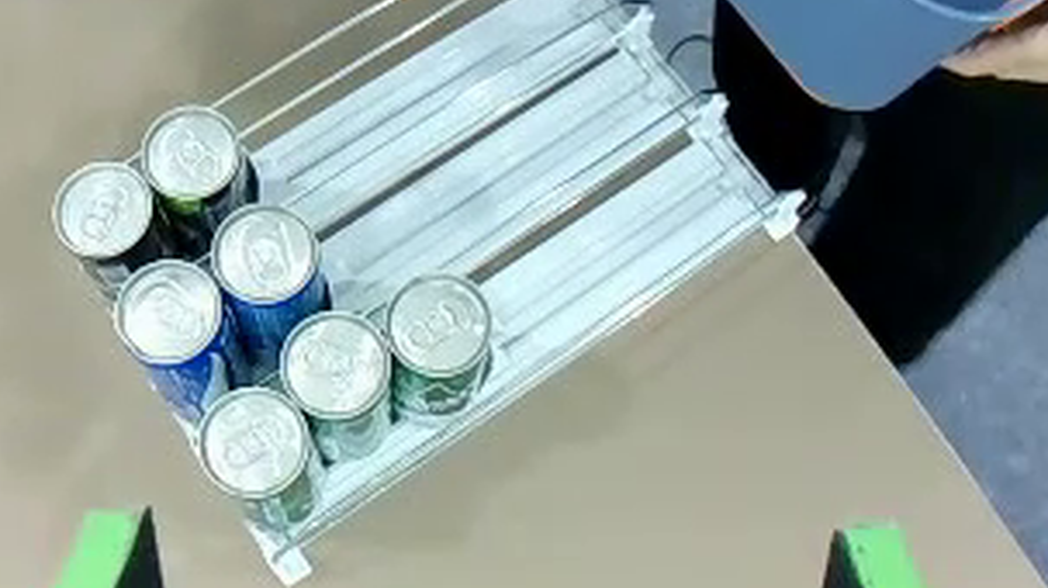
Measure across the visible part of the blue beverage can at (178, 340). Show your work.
Physical size ≈ 4.6 cm
Opposite edges: (143, 364), (224, 310)
Apparent size = √((224 - 143)² + (364 - 310)²) = 97 px
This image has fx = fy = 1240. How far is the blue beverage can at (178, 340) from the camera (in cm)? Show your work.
Distance = focal length · physical size / apparent size = 1240 · 4.6 / 97 = 58.8 cm
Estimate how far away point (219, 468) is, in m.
0.552
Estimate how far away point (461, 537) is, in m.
0.682
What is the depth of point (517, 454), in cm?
70.1
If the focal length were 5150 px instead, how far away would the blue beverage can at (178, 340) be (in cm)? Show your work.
Distance = focal length · physical size / apparent size = 5150 · 4.6 / 97 = 244.2 cm
